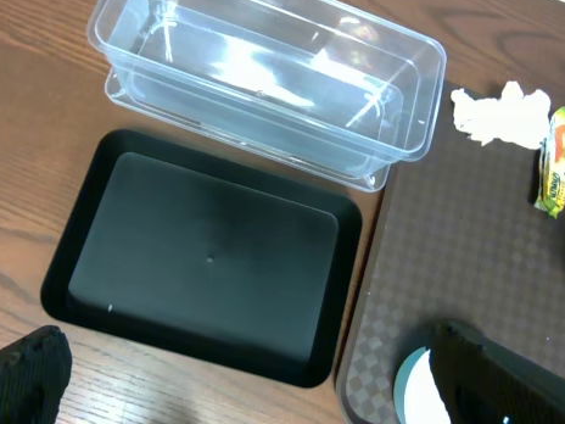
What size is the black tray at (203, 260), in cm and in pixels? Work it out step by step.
Actual size ≈ 28.2 cm
Edges: (69, 218), (346, 295)
Size in pixels = √((346 − 69)² + (295 − 218)²) = 288 px
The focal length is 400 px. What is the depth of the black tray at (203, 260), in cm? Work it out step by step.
Distance from the camera = focal length × actual size ÷ size in pixels = 400 × 28.2 ÷ 288 = 39.2 cm
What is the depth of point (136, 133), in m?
0.407
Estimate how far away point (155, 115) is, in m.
0.427
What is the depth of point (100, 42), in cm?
33.1
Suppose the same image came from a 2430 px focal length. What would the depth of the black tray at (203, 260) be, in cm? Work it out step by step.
Distance from the camera = focal length × actual size ÷ size in pixels = 2430 × 28.2 ÷ 288 = 237.9 cm
